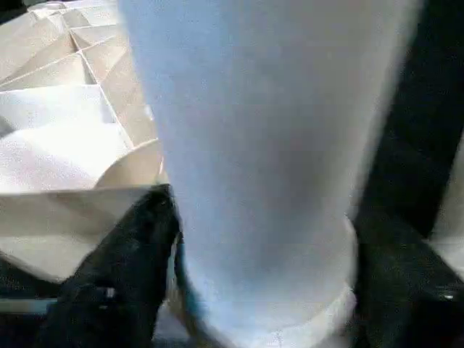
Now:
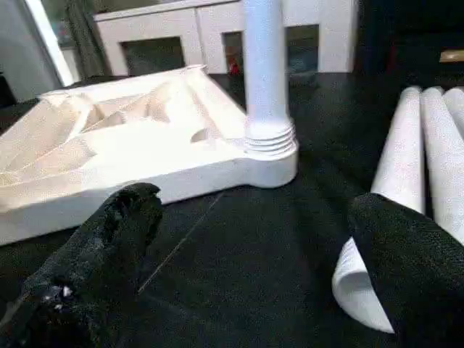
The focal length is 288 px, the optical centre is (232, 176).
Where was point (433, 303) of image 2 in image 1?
on the gripper
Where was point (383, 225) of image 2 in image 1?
on the gripper
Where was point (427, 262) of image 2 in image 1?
on the gripper
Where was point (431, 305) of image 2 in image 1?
on the gripper
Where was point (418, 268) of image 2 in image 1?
on the gripper
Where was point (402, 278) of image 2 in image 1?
on the gripper
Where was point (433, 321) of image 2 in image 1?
on the gripper
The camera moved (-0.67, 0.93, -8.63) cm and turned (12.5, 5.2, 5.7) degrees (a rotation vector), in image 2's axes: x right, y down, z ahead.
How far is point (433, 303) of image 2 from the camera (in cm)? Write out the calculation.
Match in image 1: it moves with the camera, so can't triangulate
Estimated depth ≈ 6.2 cm
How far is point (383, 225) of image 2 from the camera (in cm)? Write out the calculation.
Match in image 1: it moves with the camera, so can't triangulate
Estimated depth ≈ 7.8 cm
